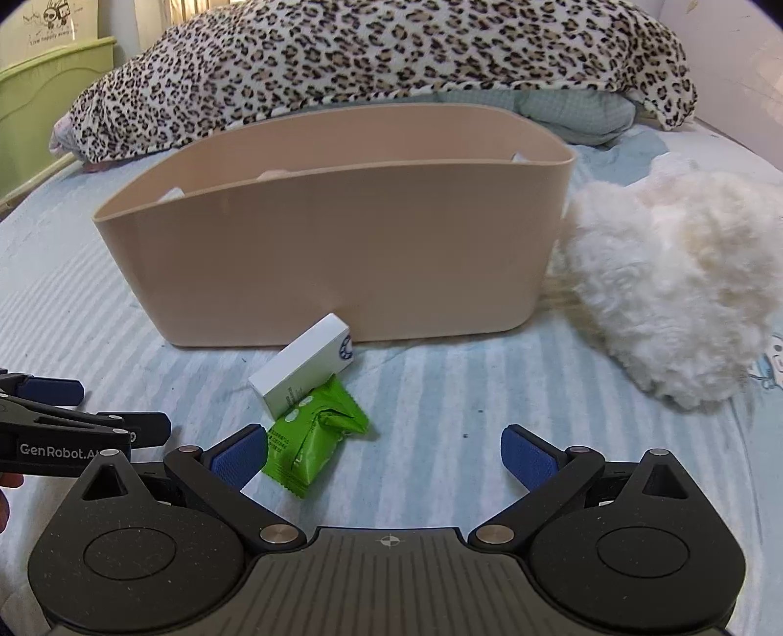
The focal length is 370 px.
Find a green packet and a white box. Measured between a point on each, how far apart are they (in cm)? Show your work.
Green packet: at (303, 440), depth ≈ 17.1 cm
White box: at (322, 352), depth ≈ 18.9 cm
Offset in the image plane ≈ 4.4 cm
Depth offset = 18.9 − 17.1 = 1.8 cm
Total distance = √(offset in the image plane² + depth offset²) = √(4.4² + 1.8²) = 4.8 cm
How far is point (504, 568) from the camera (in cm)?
4.9
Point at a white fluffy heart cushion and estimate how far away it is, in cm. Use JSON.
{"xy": [675, 259], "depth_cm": 15.6}
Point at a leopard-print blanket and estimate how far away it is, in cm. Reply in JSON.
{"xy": [254, 60], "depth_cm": 48.9}
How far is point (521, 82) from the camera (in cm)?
47.2
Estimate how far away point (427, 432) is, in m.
0.189
